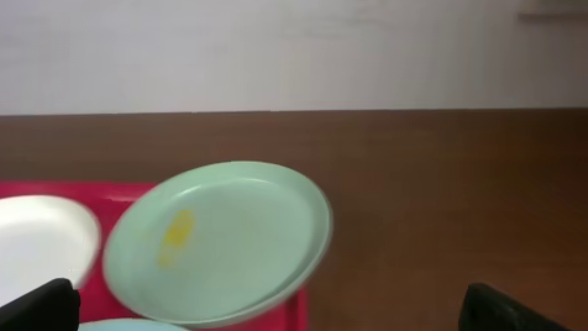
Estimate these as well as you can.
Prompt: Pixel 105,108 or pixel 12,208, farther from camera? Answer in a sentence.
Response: Pixel 105,108 lies farther out.

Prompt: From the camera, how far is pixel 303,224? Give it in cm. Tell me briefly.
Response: 35.4 cm.

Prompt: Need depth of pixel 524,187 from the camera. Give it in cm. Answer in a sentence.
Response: Its depth is about 45.2 cm.

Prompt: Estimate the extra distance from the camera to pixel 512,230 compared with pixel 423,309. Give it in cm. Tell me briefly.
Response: 8.1 cm more distance.

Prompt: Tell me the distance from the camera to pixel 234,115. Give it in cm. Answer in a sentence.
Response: The depth is 61.3 cm.

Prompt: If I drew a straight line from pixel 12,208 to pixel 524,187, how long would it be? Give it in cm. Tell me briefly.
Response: Best guess: 52.9 cm.

